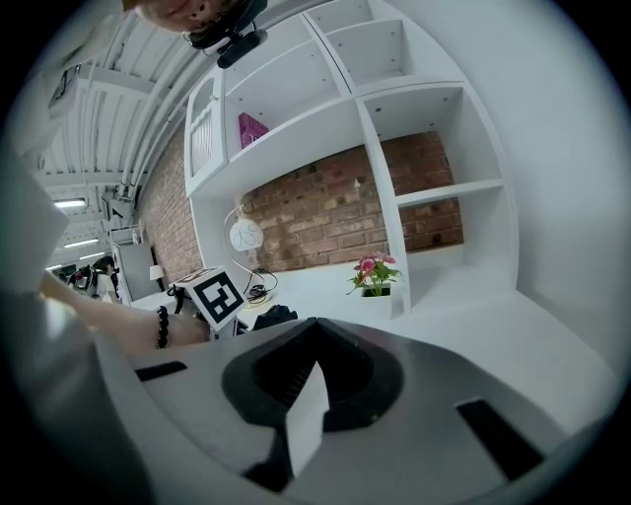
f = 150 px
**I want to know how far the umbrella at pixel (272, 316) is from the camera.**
26.2cm

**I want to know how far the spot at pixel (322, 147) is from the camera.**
46.5cm

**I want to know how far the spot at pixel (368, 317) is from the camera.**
35.5cm

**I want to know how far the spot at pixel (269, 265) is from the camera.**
82.0cm

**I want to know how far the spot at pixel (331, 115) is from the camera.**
30.6cm

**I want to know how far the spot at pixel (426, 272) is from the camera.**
42.8cm

